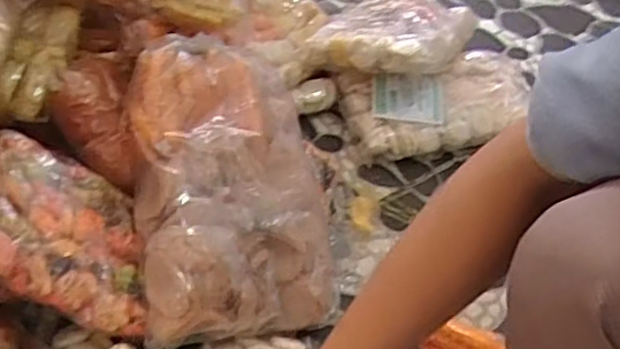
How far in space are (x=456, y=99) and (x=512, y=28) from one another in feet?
0.869

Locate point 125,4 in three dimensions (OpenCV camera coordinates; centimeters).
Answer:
(-20.6, -19.2, 70.9)

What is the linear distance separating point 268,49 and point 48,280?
1.387 ft

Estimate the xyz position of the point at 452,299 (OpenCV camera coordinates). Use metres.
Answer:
(0.081, 0.071, 0.376)

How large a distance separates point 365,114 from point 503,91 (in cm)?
18.4

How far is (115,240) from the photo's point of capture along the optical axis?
1.835 ft

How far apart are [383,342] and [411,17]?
562 millimetres

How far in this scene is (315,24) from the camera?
2.966 ft

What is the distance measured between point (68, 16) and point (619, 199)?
23.55 inches

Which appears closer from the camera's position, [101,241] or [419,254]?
[419,254]

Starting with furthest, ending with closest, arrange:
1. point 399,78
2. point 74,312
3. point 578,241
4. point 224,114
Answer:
point 399,78, point 224,114, point 74,312, point 578,241

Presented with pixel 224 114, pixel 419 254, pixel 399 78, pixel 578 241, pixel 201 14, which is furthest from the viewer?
pixel 399 78

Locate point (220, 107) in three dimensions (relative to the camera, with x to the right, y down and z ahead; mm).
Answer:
(-89, -66, 632)

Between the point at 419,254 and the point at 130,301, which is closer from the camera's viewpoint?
the point at 419,254

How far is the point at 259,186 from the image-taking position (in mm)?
617

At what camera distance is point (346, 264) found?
709mm

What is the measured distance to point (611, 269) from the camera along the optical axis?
0.898 feet

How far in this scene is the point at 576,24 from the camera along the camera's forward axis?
40.75 inches

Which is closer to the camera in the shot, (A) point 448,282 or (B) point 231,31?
(A) point 448,282

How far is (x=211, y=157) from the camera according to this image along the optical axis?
1.951 ft

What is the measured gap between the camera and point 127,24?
735mm

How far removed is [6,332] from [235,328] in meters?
0.199

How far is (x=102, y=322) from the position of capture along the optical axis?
0.534 meters
